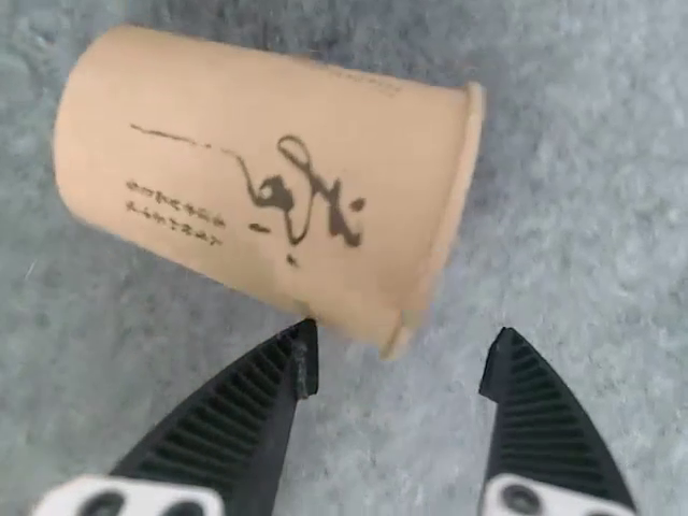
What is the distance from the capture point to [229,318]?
168 millimetres

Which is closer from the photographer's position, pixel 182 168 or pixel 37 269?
pixel 182 168

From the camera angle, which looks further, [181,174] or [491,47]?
[491,47]

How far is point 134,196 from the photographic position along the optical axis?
119 millimetres

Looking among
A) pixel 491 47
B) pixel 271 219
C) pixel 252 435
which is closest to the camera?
pixel 252 435

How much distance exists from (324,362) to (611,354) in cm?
10.8

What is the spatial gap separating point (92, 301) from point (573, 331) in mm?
170

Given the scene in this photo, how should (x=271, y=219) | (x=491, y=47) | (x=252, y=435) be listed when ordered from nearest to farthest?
(x=252, y=435)
(x=271, y=219)
(x=491, y=47)

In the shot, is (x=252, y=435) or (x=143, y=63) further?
(x=143, y=63)

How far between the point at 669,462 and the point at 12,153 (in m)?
0.264

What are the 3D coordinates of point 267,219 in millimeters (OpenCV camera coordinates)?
(-20, -9, 112)

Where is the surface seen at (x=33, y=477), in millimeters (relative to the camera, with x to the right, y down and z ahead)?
(-115, 79, 173)

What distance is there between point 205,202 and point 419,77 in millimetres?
85

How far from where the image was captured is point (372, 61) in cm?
15.6

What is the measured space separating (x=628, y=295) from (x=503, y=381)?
10.0 cm

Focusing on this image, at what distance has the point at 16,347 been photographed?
0.539 feet

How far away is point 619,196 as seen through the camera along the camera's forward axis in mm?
172

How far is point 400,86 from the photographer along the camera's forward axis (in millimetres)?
112

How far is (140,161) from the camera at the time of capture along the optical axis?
11.5 centimetres

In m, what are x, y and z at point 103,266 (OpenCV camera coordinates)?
(-0.084, 0.003, 0.162)

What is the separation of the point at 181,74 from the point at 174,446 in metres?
0.081

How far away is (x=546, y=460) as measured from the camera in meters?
0.085

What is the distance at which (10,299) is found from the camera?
0.161m
